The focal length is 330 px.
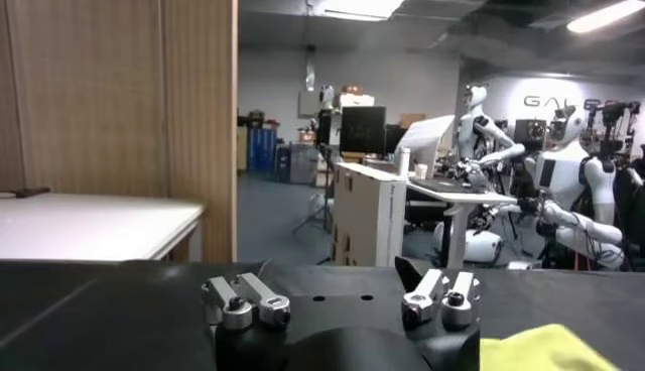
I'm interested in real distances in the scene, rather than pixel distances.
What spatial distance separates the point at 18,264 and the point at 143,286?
0.251 meters

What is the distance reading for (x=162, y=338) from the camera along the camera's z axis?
402mm

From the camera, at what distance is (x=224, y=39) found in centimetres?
110.8

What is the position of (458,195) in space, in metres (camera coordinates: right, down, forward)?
(0.619, 0.037, 1.521)

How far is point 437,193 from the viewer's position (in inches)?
60.53

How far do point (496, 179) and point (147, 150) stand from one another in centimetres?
284.6

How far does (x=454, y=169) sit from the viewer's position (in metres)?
2.843

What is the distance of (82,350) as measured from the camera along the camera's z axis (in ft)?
1.220

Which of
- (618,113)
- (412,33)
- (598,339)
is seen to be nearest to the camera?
(598,339)

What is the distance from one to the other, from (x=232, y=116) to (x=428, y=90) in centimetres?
543.3

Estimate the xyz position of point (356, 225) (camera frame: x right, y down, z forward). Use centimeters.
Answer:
(15.0, 17.5, 151.7)

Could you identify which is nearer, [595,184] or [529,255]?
[595,184]

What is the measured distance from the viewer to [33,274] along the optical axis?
21.24 inches

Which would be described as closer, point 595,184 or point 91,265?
point 91,265

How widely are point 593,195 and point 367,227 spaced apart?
133.4 centimetres

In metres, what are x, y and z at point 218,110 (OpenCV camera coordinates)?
(-0.358, -0.260, 1.126)

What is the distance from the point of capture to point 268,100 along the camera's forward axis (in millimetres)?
6281

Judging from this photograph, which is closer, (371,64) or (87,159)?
(87,159)

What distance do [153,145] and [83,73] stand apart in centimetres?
35.3

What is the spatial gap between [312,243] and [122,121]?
213.8 cm

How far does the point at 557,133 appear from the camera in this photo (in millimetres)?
1951

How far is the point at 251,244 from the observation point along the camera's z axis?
3.002 m

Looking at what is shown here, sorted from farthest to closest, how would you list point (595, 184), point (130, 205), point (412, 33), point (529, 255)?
point (412, 33)
point (529, 255)
point (595, 184)
point (130, 205)
